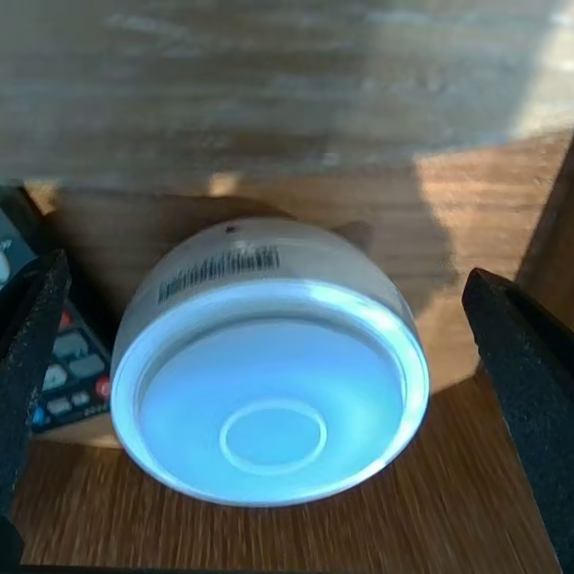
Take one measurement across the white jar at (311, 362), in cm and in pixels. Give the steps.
Actual size ≈ 7.2 cm
Opposite edges: (112, 362), (426, 362)
Size in the image = 426 − 112 = 314 px
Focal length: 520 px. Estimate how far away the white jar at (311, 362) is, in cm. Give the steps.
Distance = focal length × actual size ÷ size in the image = 520 × 7.2 ÷ 314 = 11.9 cm
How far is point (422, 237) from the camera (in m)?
0.164
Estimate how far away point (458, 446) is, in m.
0.179
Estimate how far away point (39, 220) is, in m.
0.154
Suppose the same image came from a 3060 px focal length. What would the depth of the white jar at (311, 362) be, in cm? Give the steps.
Distance = focal length × actual size ÷ size in the image = 3060 × 7.2 ÷ 314 = 70.2 cm
